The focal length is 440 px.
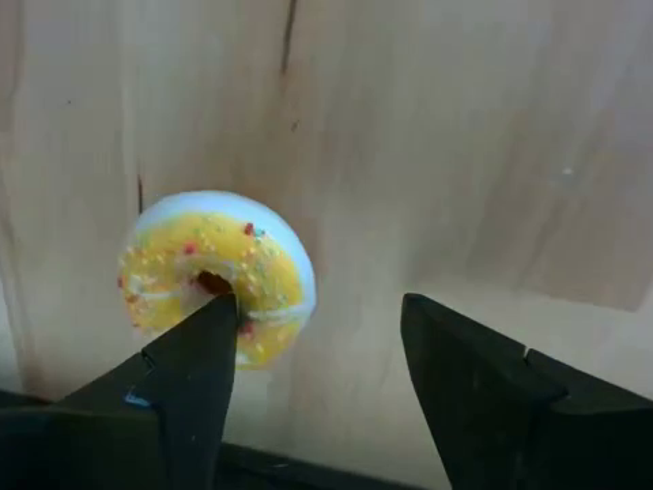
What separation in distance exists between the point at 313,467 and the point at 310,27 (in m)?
0.138

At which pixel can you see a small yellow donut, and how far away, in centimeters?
[216, 276], 10.1 centimeters

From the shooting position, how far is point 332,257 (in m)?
0.115

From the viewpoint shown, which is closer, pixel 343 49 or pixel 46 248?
pixel 343 49

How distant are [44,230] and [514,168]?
0.406ft

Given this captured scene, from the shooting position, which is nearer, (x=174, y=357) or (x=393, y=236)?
(x=174, y=357)

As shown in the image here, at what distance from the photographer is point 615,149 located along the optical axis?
0.095 meters

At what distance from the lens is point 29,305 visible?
13.4 centimetres

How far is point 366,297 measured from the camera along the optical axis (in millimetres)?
119

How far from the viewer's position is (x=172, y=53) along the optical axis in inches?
3.72

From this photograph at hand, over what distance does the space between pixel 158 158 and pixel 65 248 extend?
0.044 m

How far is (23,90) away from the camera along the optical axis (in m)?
0.100

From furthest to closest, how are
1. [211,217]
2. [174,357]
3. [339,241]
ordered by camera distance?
[339,241]
[211,217]
[174,357]

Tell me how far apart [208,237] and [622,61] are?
87 mm

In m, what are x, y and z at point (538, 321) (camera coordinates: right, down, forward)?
(0.054, 0.020, 0.118)

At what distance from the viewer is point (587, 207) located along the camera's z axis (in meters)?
0.102

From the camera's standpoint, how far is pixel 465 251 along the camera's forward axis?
0.110m

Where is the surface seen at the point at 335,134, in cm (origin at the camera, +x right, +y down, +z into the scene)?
(0.2, -2.5, 10.0)
